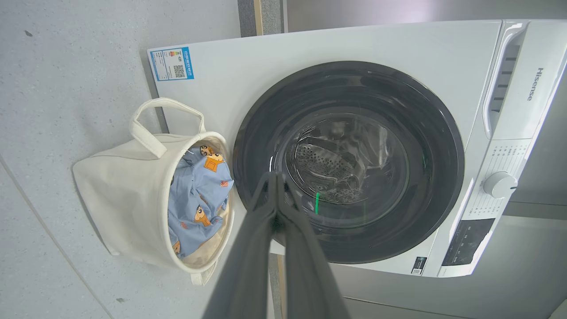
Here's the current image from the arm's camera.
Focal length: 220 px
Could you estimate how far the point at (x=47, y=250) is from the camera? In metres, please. About 0.363 m
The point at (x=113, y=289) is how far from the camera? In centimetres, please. About 50.1 cm
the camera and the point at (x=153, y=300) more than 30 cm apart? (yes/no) Yes
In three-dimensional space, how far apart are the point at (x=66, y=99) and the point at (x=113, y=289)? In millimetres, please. About 442 mm
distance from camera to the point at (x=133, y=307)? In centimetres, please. About 56.2 cm
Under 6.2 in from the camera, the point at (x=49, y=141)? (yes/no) No
